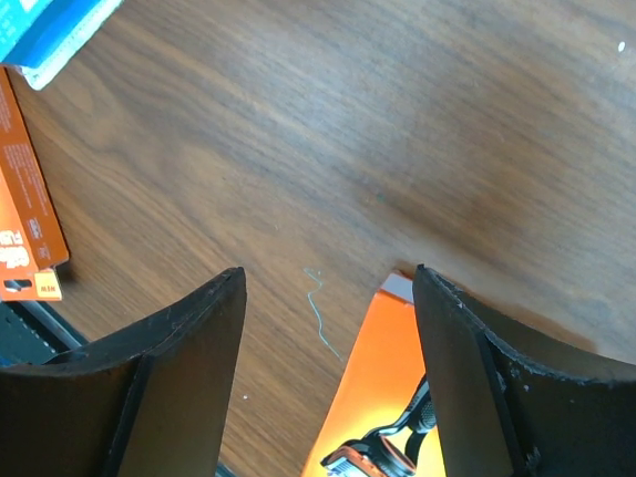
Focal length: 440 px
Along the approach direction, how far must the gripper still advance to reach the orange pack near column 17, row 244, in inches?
3.7 inches

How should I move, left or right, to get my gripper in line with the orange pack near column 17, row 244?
left

